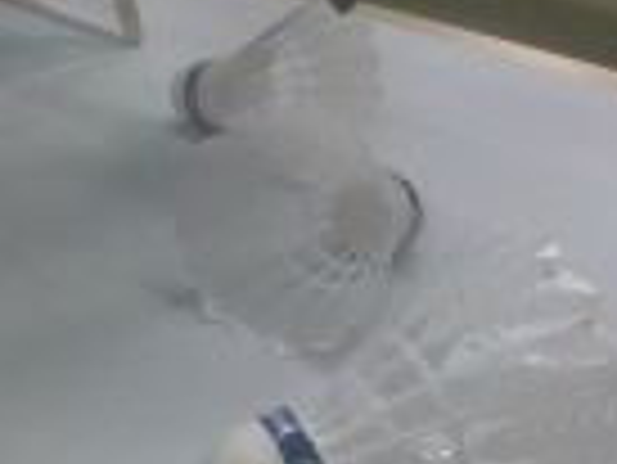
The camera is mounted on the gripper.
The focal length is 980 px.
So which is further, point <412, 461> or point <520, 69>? Point <520, 69>
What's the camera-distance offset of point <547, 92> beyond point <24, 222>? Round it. Approx. 16 cm
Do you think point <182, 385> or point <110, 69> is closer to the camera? Point <182, 385>
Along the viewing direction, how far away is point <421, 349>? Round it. Approx. 19 cm
